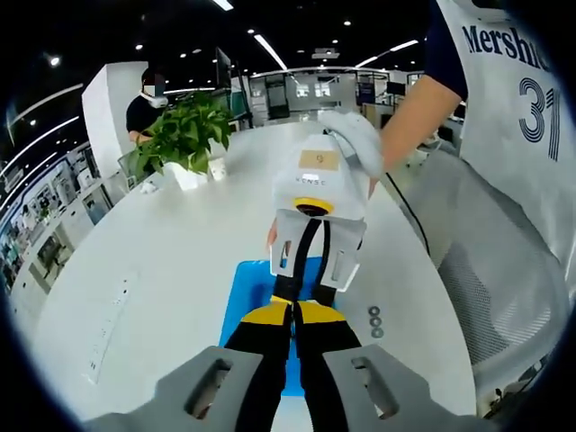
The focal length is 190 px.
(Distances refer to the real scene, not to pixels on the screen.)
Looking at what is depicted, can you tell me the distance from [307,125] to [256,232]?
1.273m

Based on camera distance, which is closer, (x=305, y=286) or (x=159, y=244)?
(x=305, y=286)

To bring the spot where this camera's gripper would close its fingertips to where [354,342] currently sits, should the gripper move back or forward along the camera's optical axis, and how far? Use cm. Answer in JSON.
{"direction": "back", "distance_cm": 5.2}

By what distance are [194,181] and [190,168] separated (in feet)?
0.299

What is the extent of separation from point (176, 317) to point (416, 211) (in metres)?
0.497

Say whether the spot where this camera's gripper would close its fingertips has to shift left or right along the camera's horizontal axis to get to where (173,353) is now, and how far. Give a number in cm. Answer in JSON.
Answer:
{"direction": "left", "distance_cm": 16.9}

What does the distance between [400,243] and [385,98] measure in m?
5.620

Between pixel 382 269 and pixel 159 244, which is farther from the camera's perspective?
pixel 159 244

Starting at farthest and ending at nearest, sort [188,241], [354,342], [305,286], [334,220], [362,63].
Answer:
[362,63], [188,241], [305,286], [334,220], [354,342]

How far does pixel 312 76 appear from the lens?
461.7cm

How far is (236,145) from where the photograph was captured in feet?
3.564

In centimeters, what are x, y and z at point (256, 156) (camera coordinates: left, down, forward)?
(15.6, -27.6, 81.7)

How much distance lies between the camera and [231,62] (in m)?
1.391

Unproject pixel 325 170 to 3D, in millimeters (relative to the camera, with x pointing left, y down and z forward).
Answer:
(-21, -29, 113)

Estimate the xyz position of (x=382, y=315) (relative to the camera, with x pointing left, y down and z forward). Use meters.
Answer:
(-0.120, 0.129, 0.206)

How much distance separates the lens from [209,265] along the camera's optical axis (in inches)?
12.42

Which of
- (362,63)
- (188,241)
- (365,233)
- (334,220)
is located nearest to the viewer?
(334,220)

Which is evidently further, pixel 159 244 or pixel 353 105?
pixel 353 105

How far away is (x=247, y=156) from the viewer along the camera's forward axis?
0.833 meters

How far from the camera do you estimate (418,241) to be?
0.299m

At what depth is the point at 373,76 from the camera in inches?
169.10

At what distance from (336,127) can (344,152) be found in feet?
0.064

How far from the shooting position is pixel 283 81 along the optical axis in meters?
4.791

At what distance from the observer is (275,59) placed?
4.020 m

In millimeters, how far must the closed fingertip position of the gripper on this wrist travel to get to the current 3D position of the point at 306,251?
68

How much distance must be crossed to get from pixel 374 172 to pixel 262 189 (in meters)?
0.440

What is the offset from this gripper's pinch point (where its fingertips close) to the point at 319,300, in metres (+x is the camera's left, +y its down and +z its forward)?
(-0.022, 0.016, 0.043)
